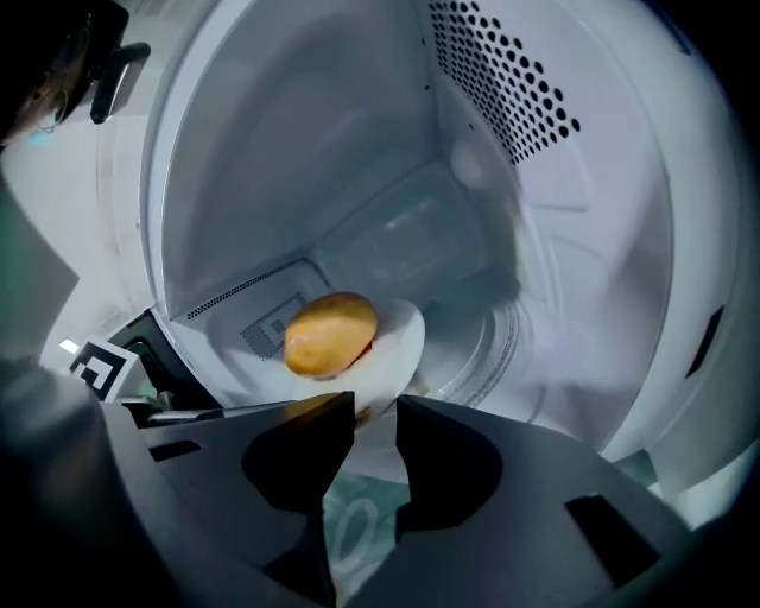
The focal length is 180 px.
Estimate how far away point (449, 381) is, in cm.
12.3
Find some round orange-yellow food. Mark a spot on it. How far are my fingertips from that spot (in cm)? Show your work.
Where the fingertips would meet: at (367, 389), depth ≈ 10.7 cm
Round orange-yellow food: at (336, 325), depth ≈ 14.1 cm
Forward = object depth - fingertip depth = 14.1 - 10.7 = 3.4 cm
Right of the fingertips ≈ -2.7 cm
Down from the fingertips ≈ -3.6 cm
Distance = √(forward² + right² + down²) = √(3.4² + (-2.7)² + (-3.6)²) = 5.6 cm
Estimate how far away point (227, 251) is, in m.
0.150
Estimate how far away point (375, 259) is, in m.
0.311
